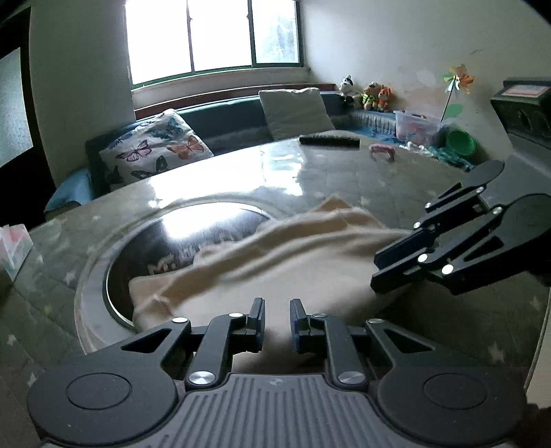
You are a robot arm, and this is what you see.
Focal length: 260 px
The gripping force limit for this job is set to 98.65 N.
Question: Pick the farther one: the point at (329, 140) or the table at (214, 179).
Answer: point at (329, 140)

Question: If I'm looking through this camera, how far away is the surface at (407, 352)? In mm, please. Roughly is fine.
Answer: 78

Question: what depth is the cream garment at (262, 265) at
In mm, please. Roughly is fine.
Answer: 243

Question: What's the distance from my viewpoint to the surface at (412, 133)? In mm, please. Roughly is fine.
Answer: 1637

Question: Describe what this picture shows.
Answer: A pale piece of cloth lies on a dark patterned table between two black robot grippers, with a sofa and a bright window behind.

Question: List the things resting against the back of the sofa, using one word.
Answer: Cushions

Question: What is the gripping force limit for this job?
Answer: The gripping force limit is 98.65 N.

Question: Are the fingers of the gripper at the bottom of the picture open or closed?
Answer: Open, with a gap between

